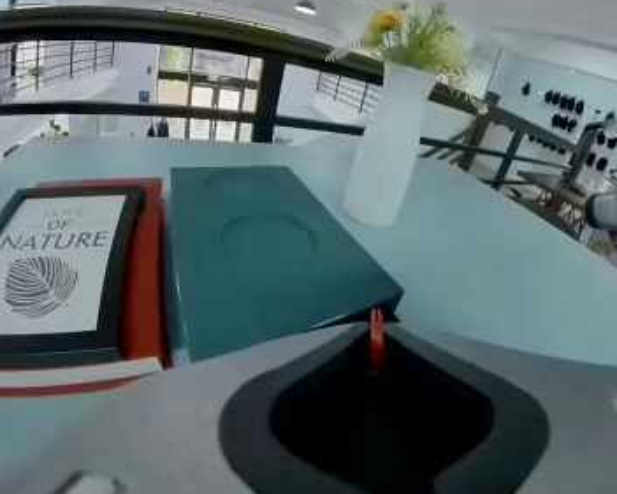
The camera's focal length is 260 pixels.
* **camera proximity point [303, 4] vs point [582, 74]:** point [582, 74]
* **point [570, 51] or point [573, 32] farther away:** point [570, 51]
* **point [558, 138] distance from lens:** 124 cm
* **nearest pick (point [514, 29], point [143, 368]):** point [143, 368]
